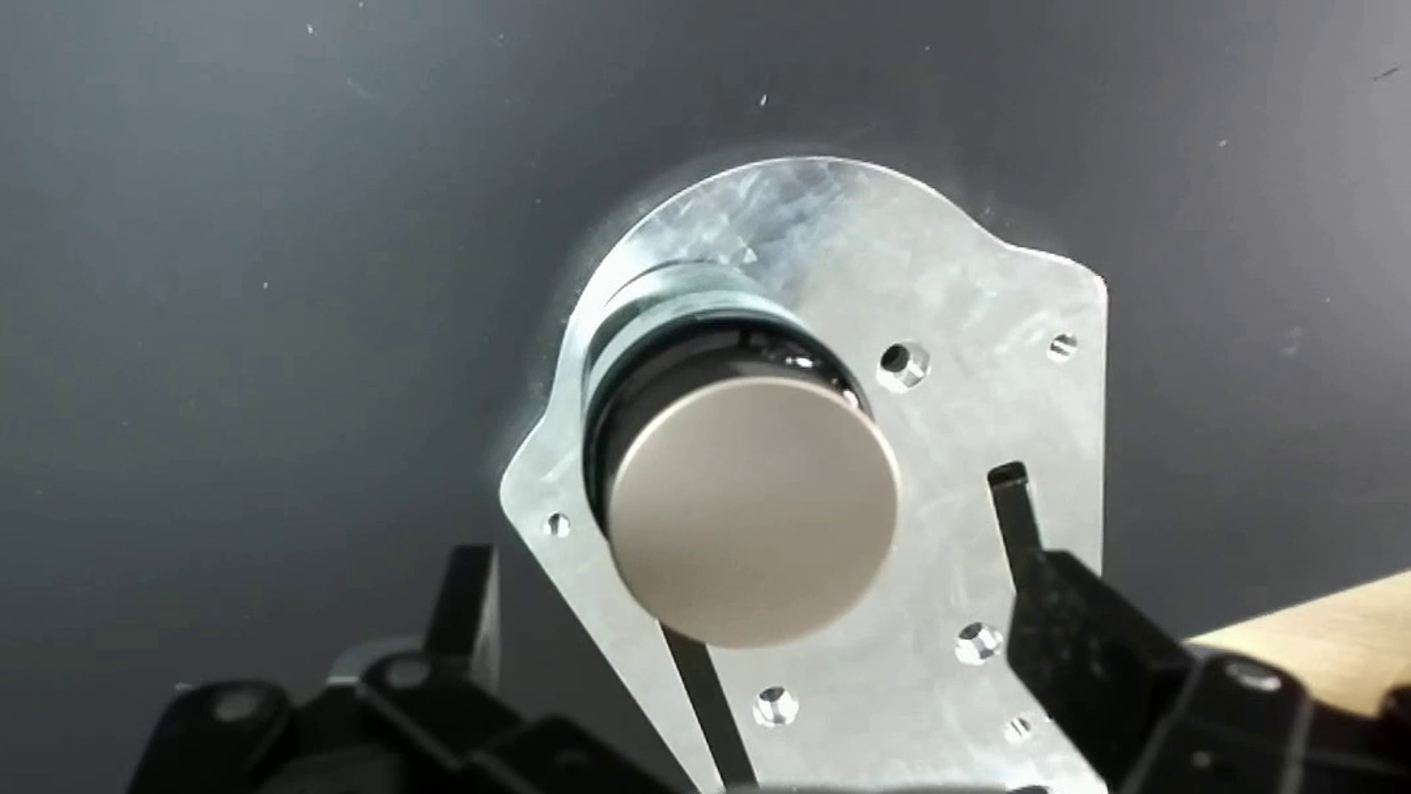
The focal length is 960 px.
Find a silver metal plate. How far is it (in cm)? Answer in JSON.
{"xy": [887, 272], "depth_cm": 27.7}
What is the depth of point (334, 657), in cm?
34.7
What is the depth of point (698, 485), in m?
0.170
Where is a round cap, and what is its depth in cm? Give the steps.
Location: (753, 472)
Edge pixels: (607, 520), (897, 501)
Span in pixels = sqrt((897 - 607)^2 + (520 - 501)^2) = 291 px
True span ≈ 5.1 cm
Depth = focal length * true span / span in pixels = 960 * 5.1 / 291 = 16.8 cm
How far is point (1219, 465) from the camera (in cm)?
32.0
